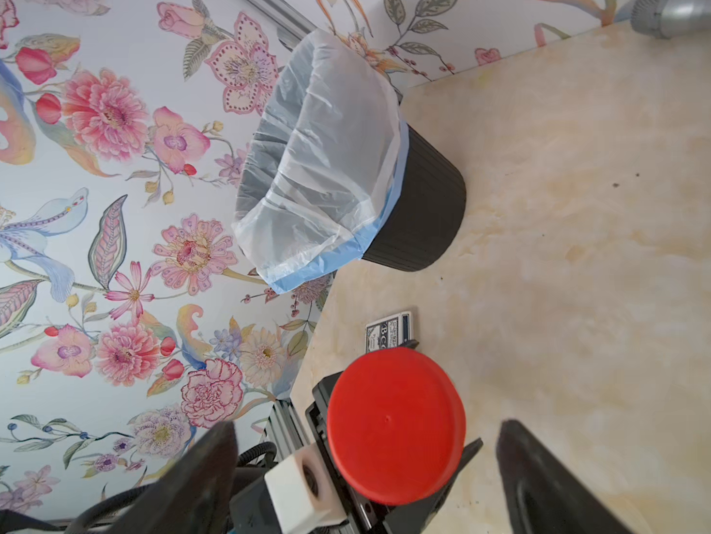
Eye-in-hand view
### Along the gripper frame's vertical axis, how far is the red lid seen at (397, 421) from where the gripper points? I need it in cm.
5 cm down

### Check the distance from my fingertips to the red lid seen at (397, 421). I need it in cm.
7 cm

